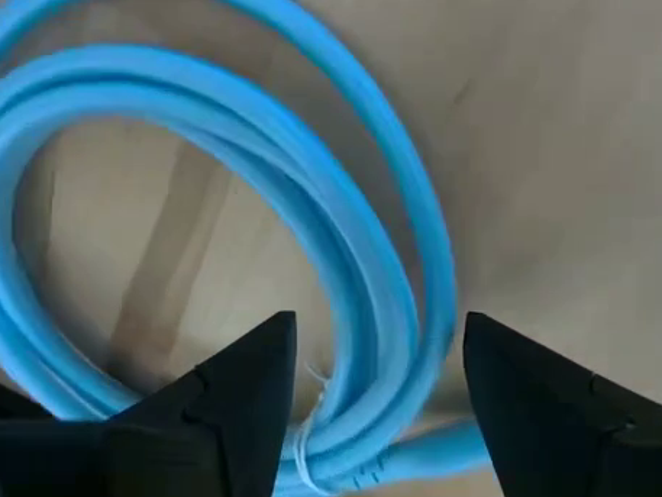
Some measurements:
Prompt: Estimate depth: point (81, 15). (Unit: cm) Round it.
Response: 11 cm or so.

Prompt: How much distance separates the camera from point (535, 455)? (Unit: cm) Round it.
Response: I'd estimate 7 cm.

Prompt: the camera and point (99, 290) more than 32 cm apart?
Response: no

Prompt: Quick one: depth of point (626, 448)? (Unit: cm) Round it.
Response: Estimated at 5 cm.

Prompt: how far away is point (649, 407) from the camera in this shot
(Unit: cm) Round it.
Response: The depth is 6 cm.

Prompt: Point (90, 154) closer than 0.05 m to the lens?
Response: no

